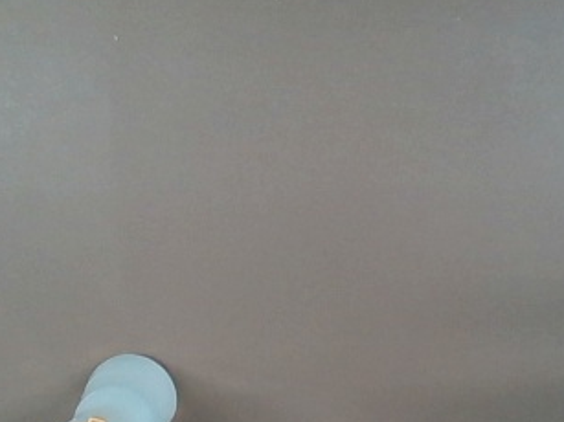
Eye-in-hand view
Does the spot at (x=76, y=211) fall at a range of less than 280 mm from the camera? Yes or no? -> no
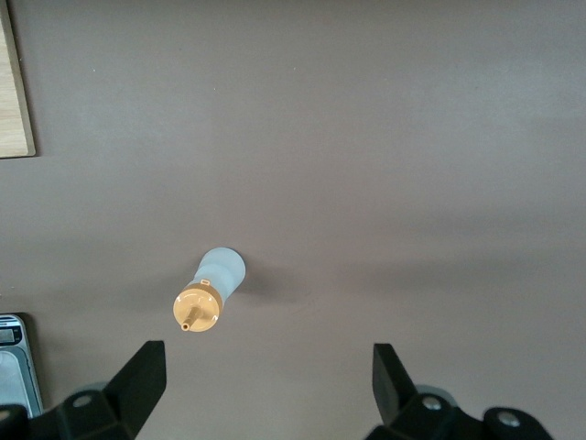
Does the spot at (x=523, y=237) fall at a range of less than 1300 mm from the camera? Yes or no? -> yes
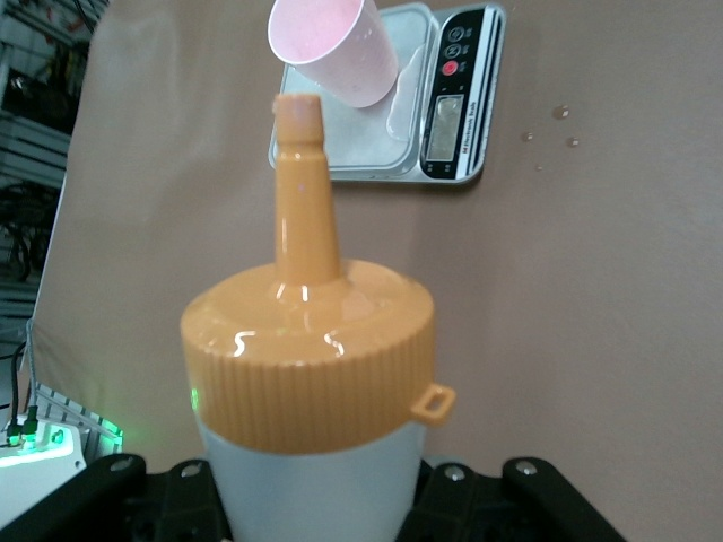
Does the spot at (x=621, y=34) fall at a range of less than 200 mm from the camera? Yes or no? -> no
